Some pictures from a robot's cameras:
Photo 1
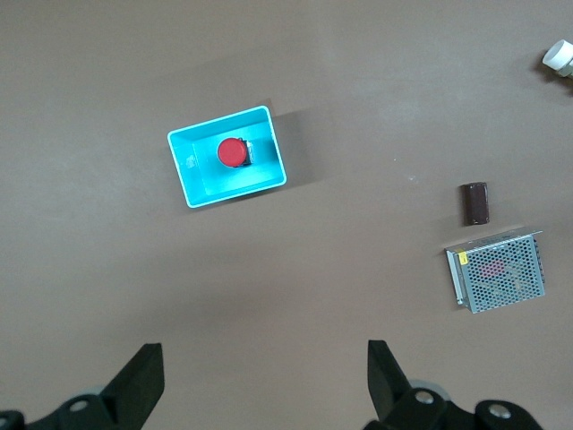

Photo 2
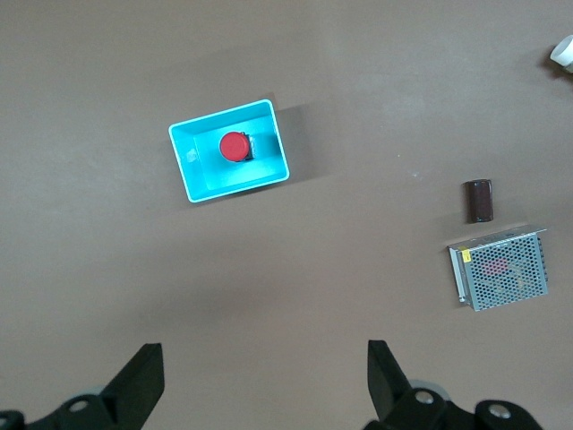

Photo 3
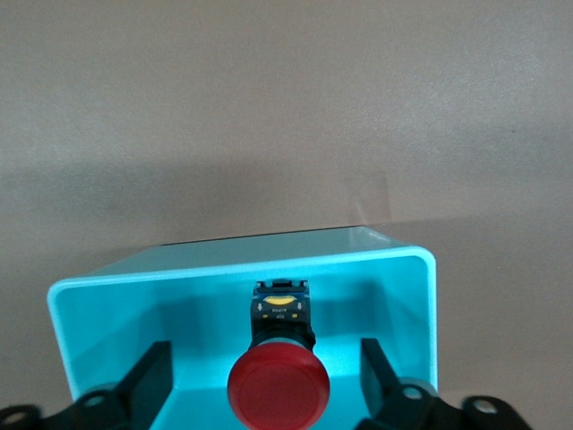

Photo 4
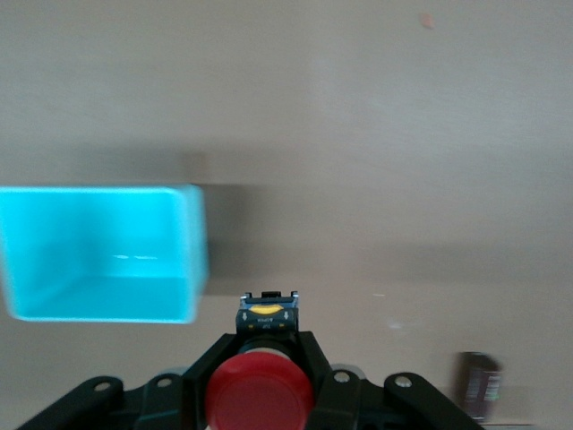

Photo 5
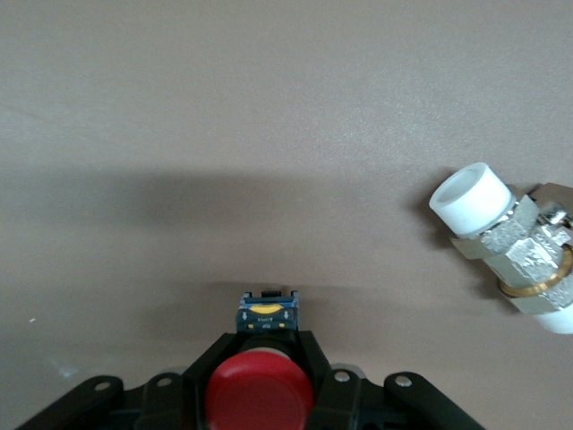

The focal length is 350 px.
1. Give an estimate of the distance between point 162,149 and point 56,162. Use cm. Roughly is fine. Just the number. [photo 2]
18
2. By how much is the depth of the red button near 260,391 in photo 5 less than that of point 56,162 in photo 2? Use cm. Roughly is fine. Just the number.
43
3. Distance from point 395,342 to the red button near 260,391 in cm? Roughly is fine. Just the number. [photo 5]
12
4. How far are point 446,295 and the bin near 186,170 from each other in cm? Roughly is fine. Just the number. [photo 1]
45
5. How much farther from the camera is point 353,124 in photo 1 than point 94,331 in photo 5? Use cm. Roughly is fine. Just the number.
31
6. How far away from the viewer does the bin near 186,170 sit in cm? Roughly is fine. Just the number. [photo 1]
50
